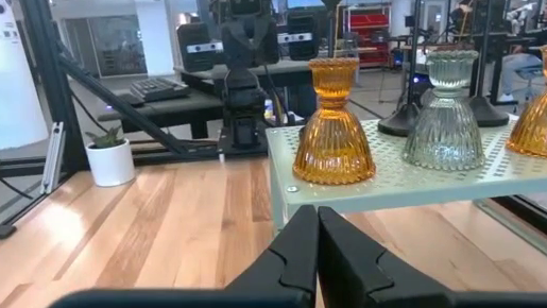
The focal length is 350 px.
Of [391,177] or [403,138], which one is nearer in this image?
[391,177]

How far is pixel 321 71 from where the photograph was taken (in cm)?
25.9

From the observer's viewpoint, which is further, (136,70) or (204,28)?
(136,70)

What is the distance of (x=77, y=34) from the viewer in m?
4.062

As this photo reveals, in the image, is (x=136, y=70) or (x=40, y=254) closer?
(x=40, y=254)

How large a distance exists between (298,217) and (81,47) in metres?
4.760

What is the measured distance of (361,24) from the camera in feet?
15.474

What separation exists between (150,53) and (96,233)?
4.131m

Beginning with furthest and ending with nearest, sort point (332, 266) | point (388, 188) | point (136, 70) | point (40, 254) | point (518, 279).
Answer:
point (136, 70) > point (40, 254) > point (518, 279) > point (388, 188) > point (332, 266)

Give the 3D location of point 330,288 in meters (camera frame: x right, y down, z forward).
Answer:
(0.014, 0.033, 0.083)

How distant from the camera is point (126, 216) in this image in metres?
0.532

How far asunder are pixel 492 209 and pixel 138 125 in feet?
2.128

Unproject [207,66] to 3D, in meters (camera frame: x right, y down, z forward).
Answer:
(-0.093, -0.124, 0.499)

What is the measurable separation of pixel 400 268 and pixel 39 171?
2.744 ft

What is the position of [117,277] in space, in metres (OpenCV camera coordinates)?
(-0.175, 0.139, 0.389)

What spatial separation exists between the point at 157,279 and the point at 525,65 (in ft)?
18.258

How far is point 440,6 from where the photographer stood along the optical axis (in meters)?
4.384

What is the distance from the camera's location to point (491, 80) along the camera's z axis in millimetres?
4511

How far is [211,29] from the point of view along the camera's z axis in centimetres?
48.7

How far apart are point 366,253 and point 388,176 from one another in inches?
8.27

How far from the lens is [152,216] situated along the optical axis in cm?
52.7

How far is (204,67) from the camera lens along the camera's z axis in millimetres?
499

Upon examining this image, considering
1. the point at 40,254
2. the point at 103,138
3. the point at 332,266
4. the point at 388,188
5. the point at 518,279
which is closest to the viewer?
the point at 332,266
